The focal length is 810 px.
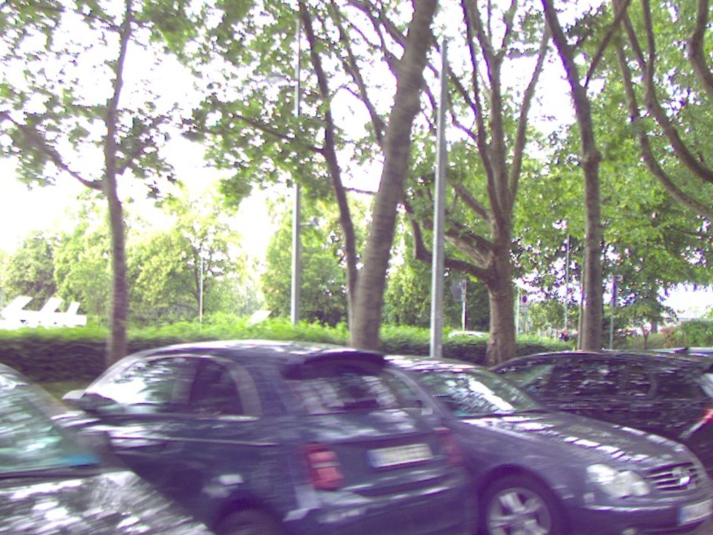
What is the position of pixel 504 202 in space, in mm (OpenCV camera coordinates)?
(4490, -1915, 26299)

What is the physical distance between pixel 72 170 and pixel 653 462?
54.6 feet

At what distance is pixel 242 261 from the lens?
70.5 m

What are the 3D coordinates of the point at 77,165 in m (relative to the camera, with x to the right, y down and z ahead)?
(-6.83, -2.43, 19.24)

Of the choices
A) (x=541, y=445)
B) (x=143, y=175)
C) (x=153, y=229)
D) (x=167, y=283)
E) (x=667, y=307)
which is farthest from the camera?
(x=153, y=229)

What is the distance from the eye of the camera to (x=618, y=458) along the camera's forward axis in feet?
18.3

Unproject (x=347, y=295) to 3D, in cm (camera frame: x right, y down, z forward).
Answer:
(-79, 197, 5955)

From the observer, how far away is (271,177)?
96.9ft

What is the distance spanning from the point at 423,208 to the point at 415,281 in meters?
24.5

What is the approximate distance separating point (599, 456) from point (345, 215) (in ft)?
49.6

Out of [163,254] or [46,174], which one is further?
[163,254]

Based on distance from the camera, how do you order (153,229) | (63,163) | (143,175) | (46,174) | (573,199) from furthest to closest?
1. (153,229)
2. (573,199)
3. (143,175)
4. (46,174)
5. (63,163)

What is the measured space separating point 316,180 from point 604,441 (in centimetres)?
2305

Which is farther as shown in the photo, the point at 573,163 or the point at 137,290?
the point at 137,290

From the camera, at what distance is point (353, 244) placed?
58.2 metres

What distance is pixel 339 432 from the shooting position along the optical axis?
4.34 metres

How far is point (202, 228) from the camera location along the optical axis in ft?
229

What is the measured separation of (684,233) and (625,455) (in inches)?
1753

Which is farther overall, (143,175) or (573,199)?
(573,199)

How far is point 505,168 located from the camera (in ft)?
86.5

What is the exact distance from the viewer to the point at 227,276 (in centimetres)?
7156

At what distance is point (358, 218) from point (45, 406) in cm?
5633

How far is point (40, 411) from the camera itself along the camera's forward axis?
346 cm
